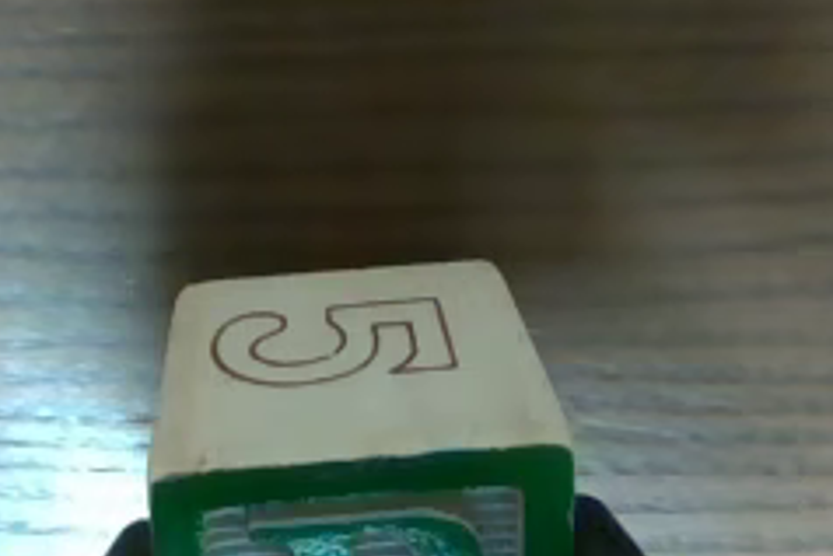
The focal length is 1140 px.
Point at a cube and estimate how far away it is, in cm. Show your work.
Pixel: (362, 466)
Edges: (156, 530), (571, 487)
Span in pixels = sqrt((571 - 156)^2 + (530 - 487)^2) = 417 px
True span: about 2.8 cm
Distance = focal length * true span / span in pixels = 1140 * 2.8 / 417 = 7.7 cm
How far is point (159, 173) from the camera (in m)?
0.12
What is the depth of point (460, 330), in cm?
9.1
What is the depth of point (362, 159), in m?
0.12
